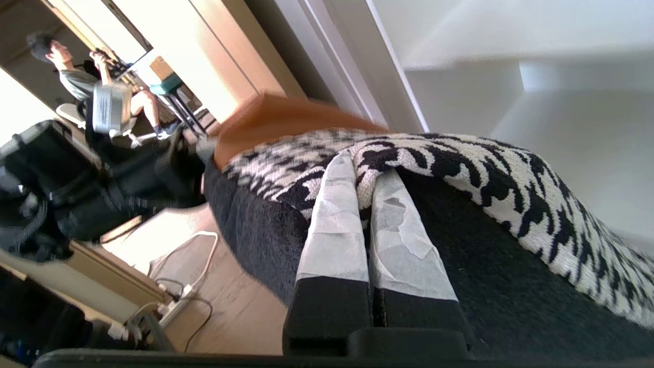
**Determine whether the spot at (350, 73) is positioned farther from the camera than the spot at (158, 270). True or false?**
False

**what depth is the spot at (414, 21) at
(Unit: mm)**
~815 mm

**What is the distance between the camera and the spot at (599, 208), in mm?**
~831 mm

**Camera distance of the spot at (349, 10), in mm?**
~743 mm

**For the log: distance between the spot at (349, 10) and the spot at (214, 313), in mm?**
~1483 mm

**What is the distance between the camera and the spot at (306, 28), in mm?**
~802 mm

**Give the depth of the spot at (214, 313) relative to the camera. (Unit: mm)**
~1639 mm

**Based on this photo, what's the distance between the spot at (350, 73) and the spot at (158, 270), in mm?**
~2033 mm

